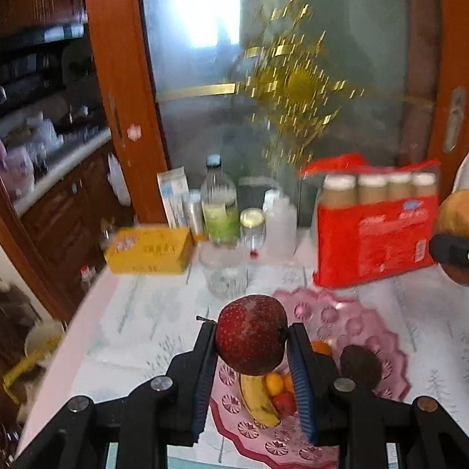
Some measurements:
**Question:** Is a small leftward camera yaw a good way to centre the yellow box @ (x=137, y=249)?
**Answer:** Yes.

**Question:** Suppose the lens faces south horizontally: is the yellow box @ (x=137, y=249) more to the west or east of the image centre?
**Answer:** East.

